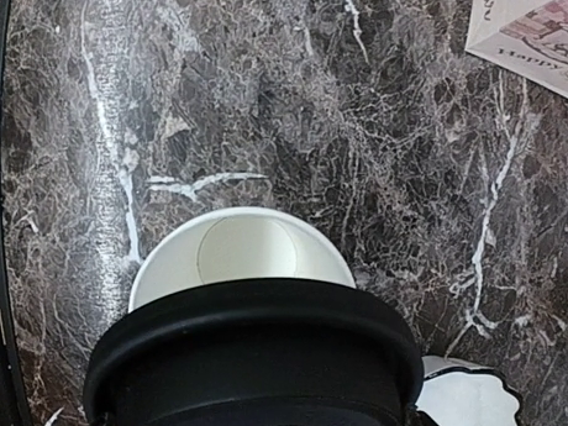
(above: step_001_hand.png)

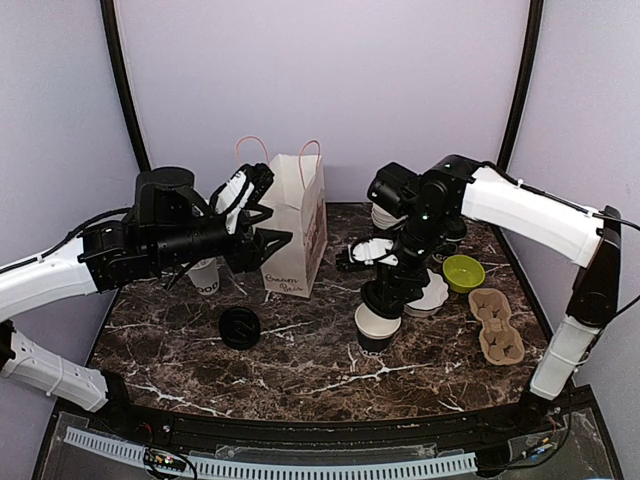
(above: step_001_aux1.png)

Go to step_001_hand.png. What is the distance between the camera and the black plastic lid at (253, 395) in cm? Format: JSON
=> {"value_cm": 7.3}
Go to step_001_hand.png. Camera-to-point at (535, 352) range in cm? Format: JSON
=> {"value_cm": 28.6}
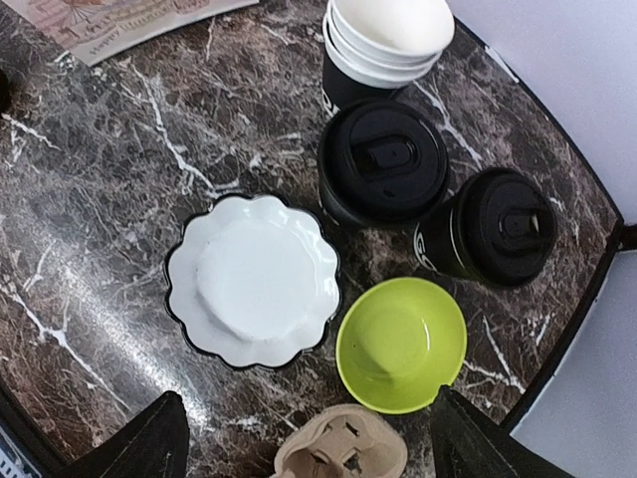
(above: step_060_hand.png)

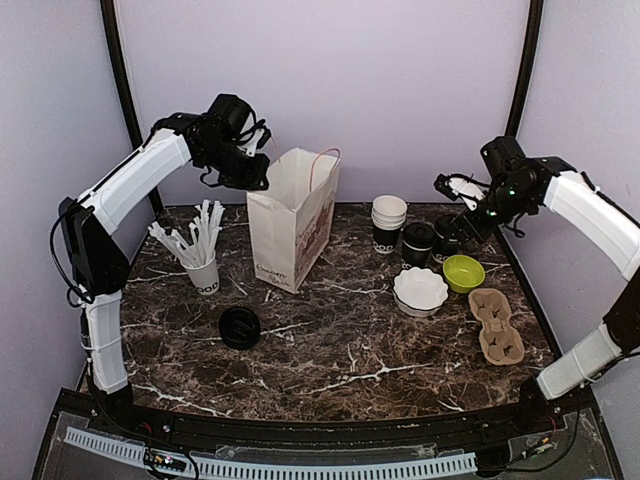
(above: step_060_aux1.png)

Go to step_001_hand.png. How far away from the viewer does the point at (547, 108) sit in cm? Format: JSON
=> {"value_cm": 26.1}
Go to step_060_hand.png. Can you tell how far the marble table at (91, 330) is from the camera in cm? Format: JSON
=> {"value_cm": 27.7}
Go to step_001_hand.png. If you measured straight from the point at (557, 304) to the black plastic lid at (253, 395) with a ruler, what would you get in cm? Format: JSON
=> {"value_cm": 30.6}
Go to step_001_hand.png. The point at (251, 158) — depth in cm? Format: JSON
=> {"value_cm": 25.3}
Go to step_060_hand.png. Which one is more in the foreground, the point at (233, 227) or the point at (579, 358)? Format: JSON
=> {"value": "point at (233, 227)"}
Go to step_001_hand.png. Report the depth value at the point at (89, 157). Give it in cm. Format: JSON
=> {"value_cm": 24.5}
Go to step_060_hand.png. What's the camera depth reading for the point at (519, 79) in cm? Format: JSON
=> {"value_cm": 37.9}
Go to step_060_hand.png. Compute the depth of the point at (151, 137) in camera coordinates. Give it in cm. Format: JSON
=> {"value_cm": 30.3}
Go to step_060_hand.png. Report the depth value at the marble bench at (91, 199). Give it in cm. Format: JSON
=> {"value_cm": 29.1}
